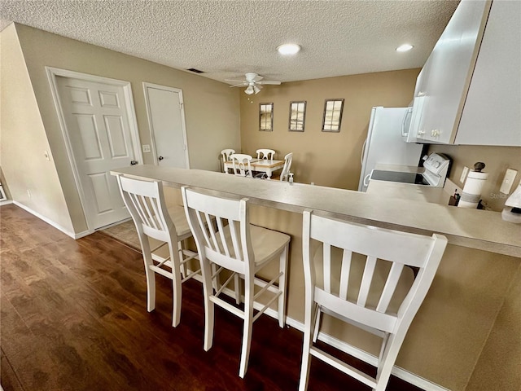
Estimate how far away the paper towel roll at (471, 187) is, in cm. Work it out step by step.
Opposite edges: (478, 171), (466, 207)
Physical size ≈ 19.3 cm
Size in the image = √((478 − 466)² + (207 − 171)²) = 38 px
Focal length ≈ 210 px
Distance from the camera = focal length × physical size / size in the image = 210 × 19.3 / 38 = 106.7 cm
